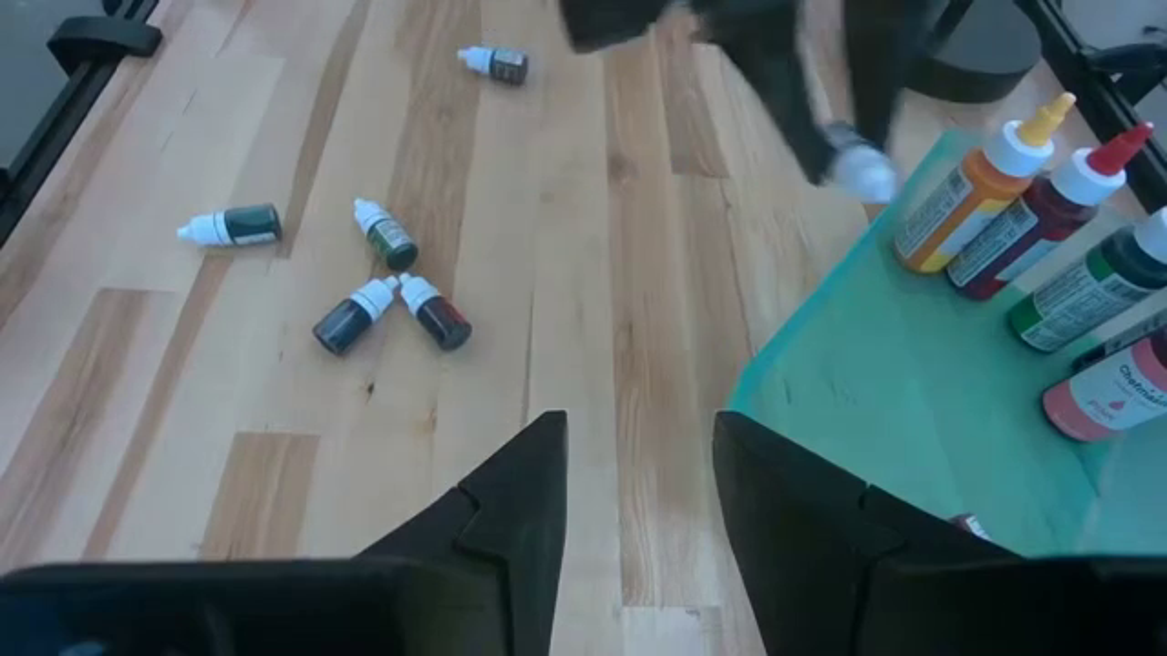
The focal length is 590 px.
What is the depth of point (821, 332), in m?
0.341
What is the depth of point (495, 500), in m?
0.070
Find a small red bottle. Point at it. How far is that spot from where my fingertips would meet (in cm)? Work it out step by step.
Where the fingertips would meet: at (642, 432), depth ≈ 10.9 cm
Small red bottle: at (1054, 206), depth ≈ 30.3 cm
Forward = object depth - fingertip depth = 30.3 - 10.9 = 19.4 cm
Right of the fingertips ≈ 23.2 cm
Down from the fingertips ≈ -8.3 cm
Straight-line distance = √(forward² + right² + down²) = √(19.4² + 23.2² + (-8.3)²) = 31.4 cm
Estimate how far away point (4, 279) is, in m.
0.295
